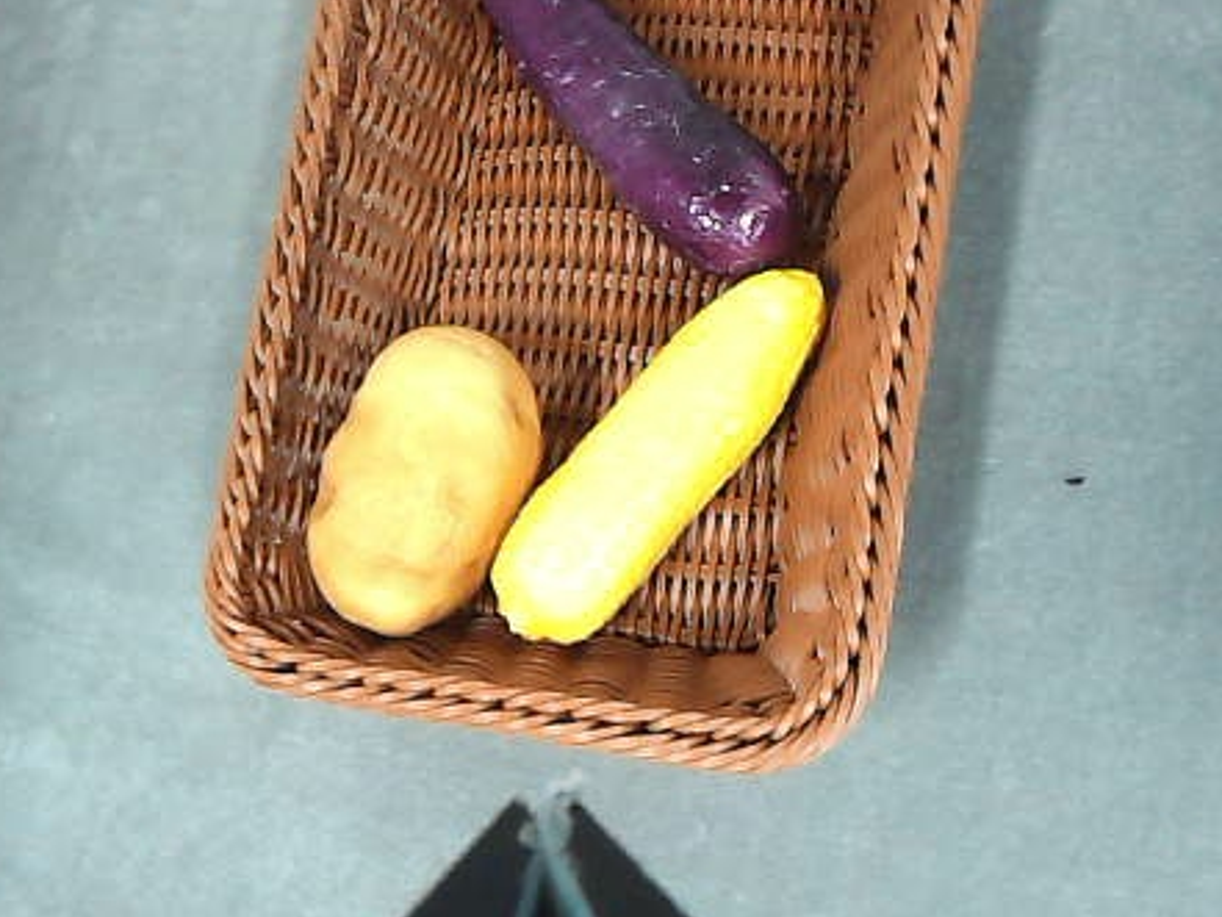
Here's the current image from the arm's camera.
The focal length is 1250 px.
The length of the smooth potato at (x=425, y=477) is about 9.1 centimeters.
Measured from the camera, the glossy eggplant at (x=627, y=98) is 37.0 centimeters away.
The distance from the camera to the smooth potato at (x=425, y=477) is 34.8 centimeters.
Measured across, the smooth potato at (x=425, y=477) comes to 5.6 centimeters.
